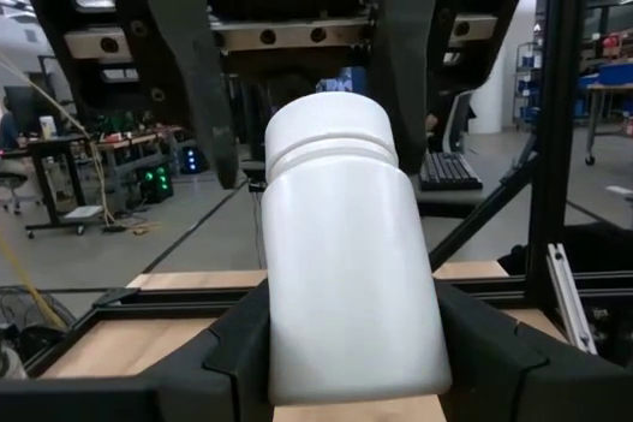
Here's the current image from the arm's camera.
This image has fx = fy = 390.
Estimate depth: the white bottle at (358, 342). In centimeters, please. 7.0 centimeters
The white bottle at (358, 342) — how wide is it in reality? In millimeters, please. 34 millimeters
